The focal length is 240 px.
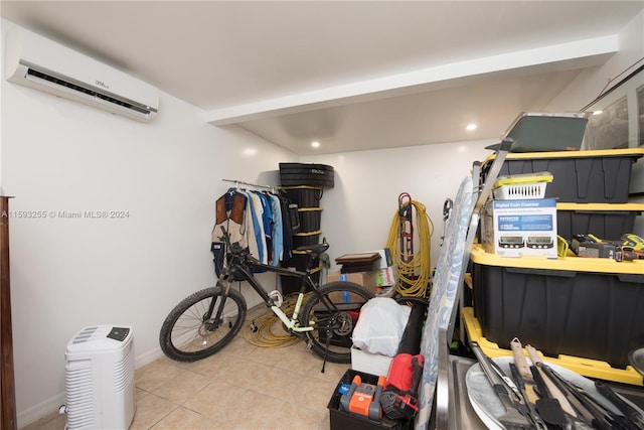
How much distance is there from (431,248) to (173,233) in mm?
3252

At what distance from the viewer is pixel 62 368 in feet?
5.03

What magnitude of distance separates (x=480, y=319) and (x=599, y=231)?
72 centimetres

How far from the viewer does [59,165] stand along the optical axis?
153cm

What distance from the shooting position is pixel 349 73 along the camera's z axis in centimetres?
178

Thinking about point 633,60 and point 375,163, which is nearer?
point 633,60

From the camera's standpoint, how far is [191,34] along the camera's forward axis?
140cm

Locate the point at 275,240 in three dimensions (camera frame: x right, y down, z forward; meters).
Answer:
(-0.55, 0.30, 2.86)

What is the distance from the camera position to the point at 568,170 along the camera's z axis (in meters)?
1.14

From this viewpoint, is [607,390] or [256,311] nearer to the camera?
[607,390]

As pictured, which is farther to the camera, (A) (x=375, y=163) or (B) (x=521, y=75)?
(A) (x=375, y=163)

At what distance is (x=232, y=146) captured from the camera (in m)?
2.84

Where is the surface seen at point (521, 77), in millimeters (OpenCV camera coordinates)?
(1508, -1041, 1835)

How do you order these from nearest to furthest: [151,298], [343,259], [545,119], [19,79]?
[545,119] → [19,79] → [151,298] → [343,259]

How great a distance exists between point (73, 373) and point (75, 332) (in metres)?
0.46

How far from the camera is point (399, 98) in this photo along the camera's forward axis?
2.20 meters

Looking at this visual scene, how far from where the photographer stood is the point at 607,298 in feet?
2.68

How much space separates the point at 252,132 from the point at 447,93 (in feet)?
7.35

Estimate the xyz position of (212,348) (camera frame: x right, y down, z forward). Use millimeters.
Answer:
(-941, 1153, 2094)

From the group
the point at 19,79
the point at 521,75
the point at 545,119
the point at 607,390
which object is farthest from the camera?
the point at 521,75

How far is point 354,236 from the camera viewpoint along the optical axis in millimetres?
3936

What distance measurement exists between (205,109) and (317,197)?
6.26ft

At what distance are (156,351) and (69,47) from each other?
7.42 ft
